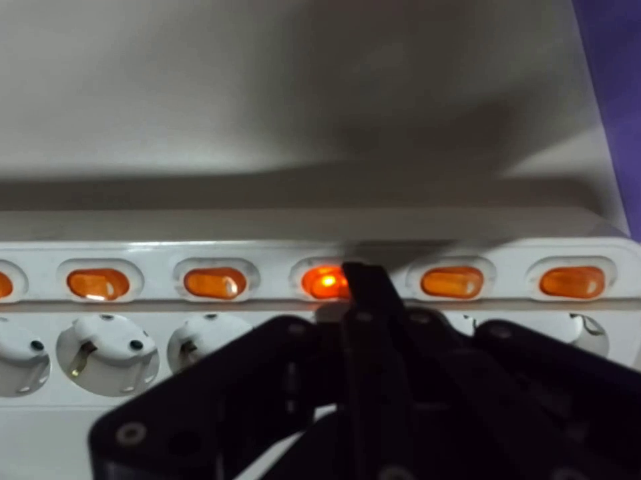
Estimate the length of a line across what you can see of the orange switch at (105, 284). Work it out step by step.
True size ~ 2.2 cm
Endpoints: (67, 284), (129, 284)
Size in the image = 129 - 67 = 62 px
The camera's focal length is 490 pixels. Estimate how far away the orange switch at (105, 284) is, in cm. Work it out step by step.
Distance from the camera = focal length * true size / size in the image = 490 * 2.2 / 62 = 17.4 cm
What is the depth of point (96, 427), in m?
0.087
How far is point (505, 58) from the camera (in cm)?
17.4
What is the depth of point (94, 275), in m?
0.171
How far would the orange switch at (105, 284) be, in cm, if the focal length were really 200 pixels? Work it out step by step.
Distance from the camera = focal length * true size / size in the image = 200 * 2.2 / 62 = 7.1 cm
